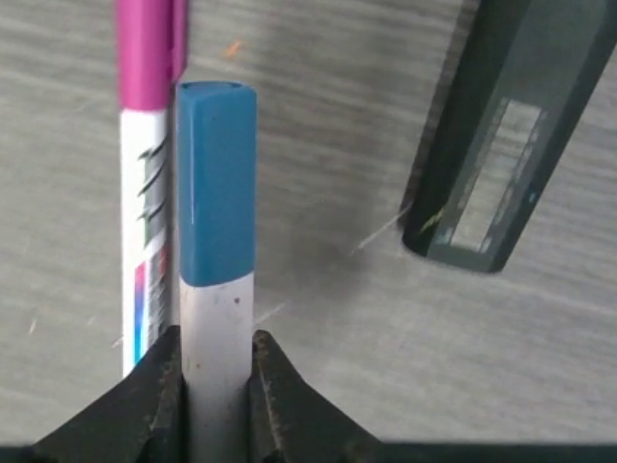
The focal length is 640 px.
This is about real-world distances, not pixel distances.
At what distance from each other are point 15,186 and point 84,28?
44mm

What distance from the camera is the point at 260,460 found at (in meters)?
0.08

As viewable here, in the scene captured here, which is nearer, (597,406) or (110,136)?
(110,136)

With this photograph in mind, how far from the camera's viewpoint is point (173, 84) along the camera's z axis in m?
0.14

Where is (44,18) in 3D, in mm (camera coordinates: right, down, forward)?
(-60, -48, 139)

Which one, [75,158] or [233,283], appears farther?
[75,158]

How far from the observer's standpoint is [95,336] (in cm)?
16.8

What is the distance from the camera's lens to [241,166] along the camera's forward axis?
0.10 m

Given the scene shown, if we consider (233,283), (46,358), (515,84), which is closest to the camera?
(233,283)

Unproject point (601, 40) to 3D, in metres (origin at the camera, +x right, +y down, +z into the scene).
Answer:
(0.054, -0.035, 0.127)

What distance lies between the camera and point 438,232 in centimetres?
14.4

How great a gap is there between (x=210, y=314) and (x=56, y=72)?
77 mm

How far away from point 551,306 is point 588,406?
0.106ft

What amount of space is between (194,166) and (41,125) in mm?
72

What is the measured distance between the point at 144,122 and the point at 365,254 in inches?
2.43

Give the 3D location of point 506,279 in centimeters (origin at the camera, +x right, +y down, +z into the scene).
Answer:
(4.7, 1.2, 16.1)

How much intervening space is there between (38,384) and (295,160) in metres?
0.10

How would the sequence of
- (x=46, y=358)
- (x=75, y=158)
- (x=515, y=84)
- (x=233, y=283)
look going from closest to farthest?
(x=233, y=283) < (x=515, y=84) < (x=75, y=158) < (x=46, y=358)

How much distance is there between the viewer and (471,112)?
134 mm

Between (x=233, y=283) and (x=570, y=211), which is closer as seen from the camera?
(x=233, y=283)

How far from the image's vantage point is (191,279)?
100 mm

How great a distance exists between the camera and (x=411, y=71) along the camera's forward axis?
0.14 meters

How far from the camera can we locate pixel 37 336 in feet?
0.55
